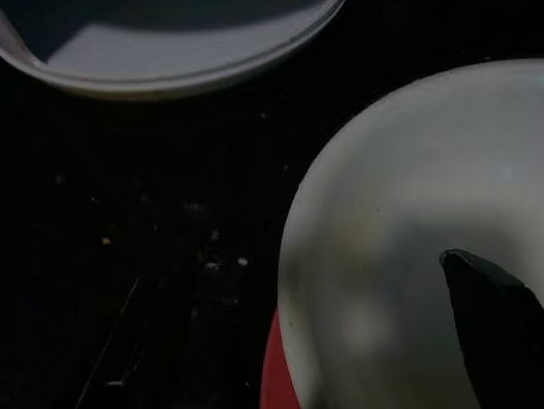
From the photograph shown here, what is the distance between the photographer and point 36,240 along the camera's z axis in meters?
0.185

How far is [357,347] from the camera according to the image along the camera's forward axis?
11.7 cm

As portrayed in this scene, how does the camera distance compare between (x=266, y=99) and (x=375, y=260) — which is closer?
(x=375, y=260)

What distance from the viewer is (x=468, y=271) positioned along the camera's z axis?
0.305 ft

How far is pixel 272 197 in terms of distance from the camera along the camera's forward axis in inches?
7.41

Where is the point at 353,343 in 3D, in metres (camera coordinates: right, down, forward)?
(0.024, 0.041, 0.118)

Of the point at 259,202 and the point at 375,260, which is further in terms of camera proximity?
the point at 259,202

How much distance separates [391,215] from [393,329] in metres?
0.042

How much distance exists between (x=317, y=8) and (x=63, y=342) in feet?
0.720

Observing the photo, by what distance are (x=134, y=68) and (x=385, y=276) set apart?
0.589 feet

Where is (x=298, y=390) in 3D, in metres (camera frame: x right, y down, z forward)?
(0.006, 0.043, 0.093)

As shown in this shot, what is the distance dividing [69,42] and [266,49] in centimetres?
11.3

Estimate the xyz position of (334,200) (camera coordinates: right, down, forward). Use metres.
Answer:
(0.020, -0.001, 0.130)

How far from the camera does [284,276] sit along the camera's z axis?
11.0cm

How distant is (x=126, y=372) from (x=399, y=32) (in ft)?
0.832

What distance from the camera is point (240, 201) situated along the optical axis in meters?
0.189

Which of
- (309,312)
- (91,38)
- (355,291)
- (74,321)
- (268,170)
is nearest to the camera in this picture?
(309,312)

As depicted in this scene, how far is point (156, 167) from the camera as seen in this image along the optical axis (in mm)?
206

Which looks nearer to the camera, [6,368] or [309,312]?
[309,312]

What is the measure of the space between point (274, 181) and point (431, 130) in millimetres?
75

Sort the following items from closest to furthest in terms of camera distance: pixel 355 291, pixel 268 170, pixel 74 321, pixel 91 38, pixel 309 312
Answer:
pixel 309 312
pixel 355 291
pixel 74 321
pixel 268 170
pixel 91 38

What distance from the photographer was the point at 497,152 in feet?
0.520

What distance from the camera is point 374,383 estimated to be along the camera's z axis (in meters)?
0.107
